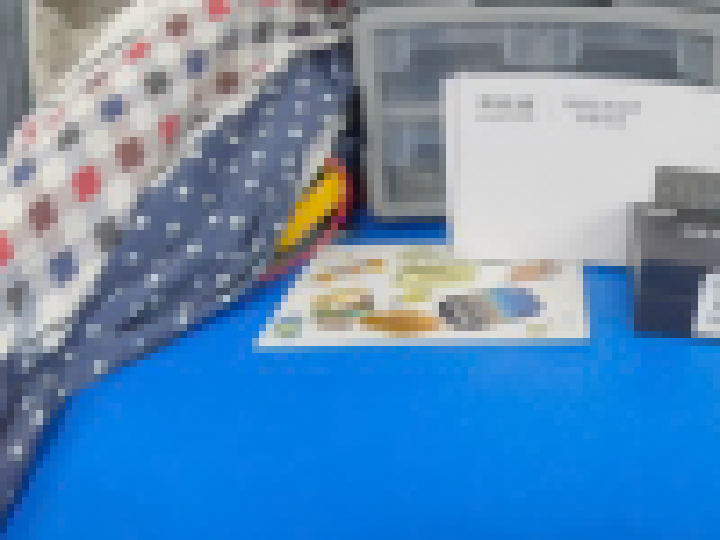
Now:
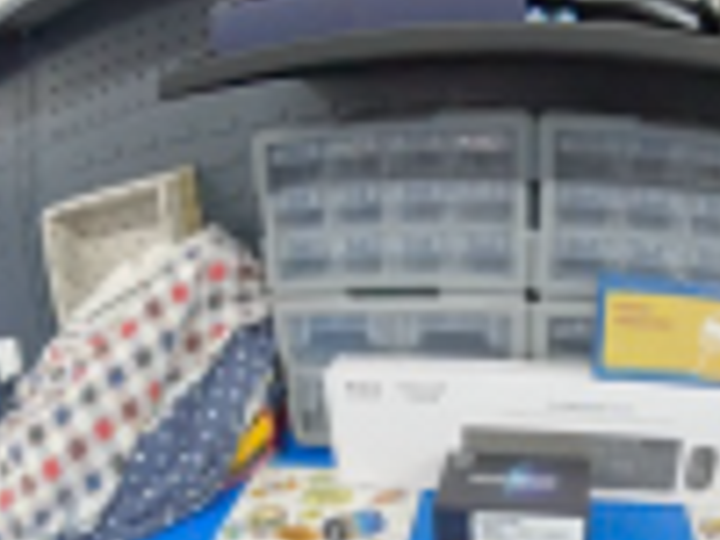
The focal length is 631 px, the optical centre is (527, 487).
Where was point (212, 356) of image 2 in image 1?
[260, 84]
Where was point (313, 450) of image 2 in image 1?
[402, 223]
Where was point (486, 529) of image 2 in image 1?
[718, 298]
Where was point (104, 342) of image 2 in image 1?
[98, 75]
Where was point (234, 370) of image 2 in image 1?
[291, 105]
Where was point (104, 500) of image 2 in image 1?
[81, 294]
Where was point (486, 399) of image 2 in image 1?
[695, 128]
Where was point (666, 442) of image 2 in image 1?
out of view
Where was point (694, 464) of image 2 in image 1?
out of view
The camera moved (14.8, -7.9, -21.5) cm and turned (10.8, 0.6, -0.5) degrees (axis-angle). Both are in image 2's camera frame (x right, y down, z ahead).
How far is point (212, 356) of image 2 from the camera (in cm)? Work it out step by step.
Same point in image 1: (260, 84)
Lens distortion: too large to triangulate
Depth by eye ≈ 62.1 cm
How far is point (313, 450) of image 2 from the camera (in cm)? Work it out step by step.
Same point in image 1: (402, 223)
Lens distortion: too large to triangulate
Depth by eye ≈ 73.6 cm
